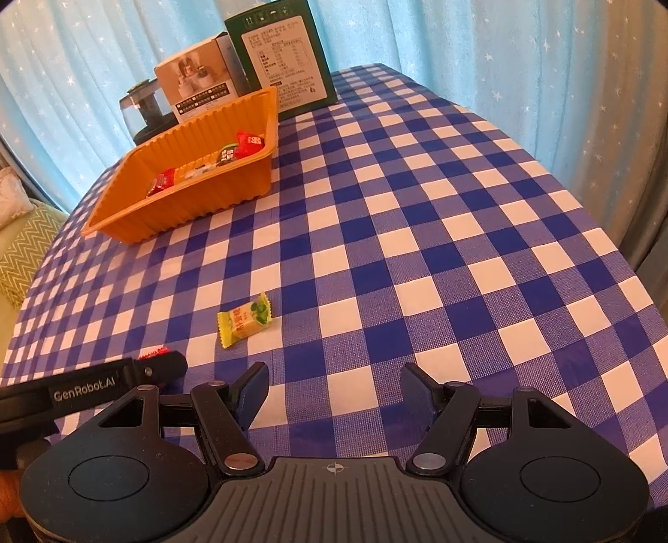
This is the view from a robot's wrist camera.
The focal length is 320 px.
Identify the one closer to the camera: the point at (603,253) or the point at (183,132). Reply in plain English.
Looks like the point at (603,253).

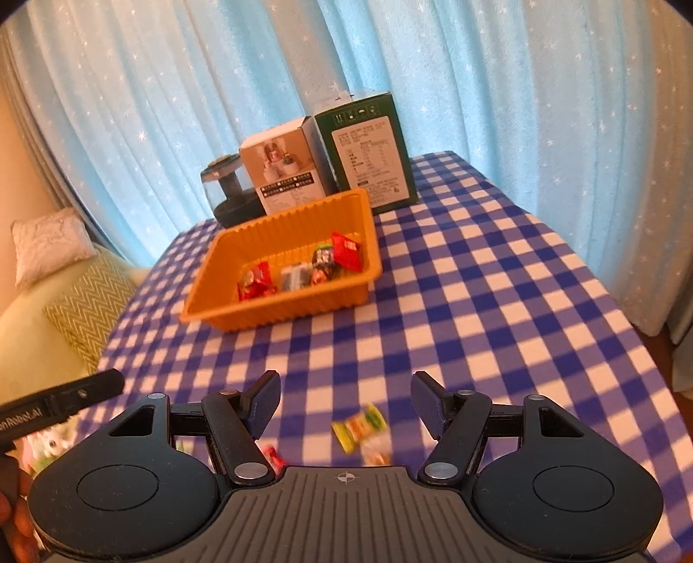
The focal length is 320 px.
Identify the one closer to the camera: the point at (366,157) or the point at (150,57). Reply in plain English.
Looks like the point at (366,157).

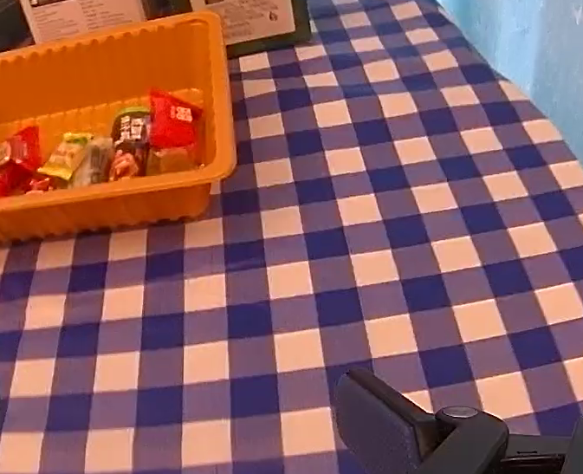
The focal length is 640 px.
Identify the one closer to the camera: the point at (227,275) or the point at (572,332). Reply in plain English.
Looks like the point at (572,332).

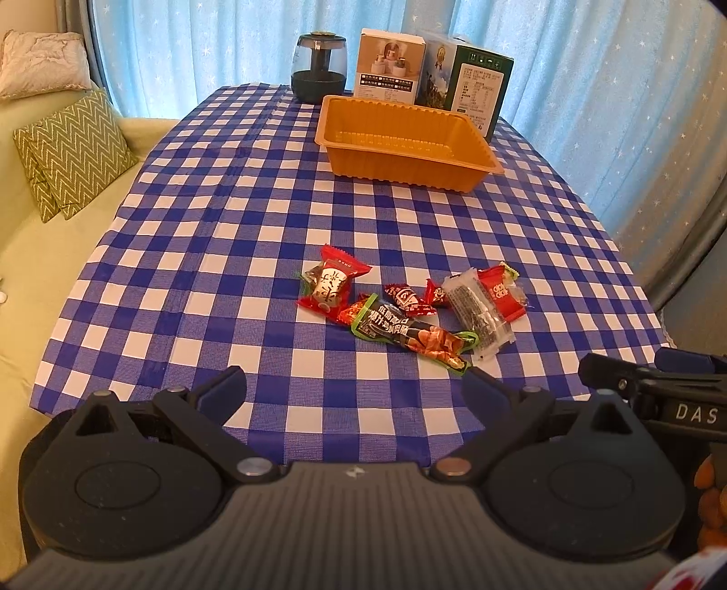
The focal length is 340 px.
Identify the one closer to the camera: the point at (389,212) or the point at (130,408). Reply in plain English.
Looks like the point at (130,408).

